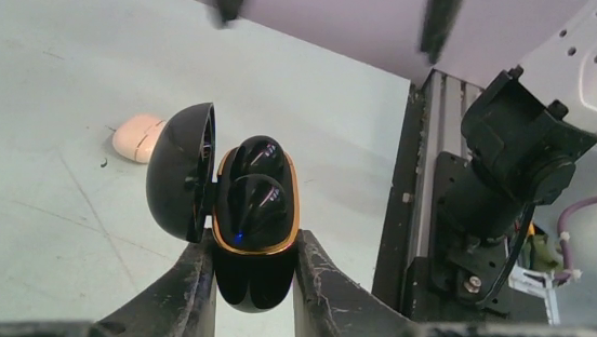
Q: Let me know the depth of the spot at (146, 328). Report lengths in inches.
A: Roughly 2.8 in
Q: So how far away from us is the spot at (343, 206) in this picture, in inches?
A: Roughly 17.4 in
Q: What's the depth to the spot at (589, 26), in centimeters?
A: Roughly 32.9 cm
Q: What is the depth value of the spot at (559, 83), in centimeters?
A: Roughly 34.1 cm
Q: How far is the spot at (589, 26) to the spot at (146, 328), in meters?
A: Roughly 0.360 m
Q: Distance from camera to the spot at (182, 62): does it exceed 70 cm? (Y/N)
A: N
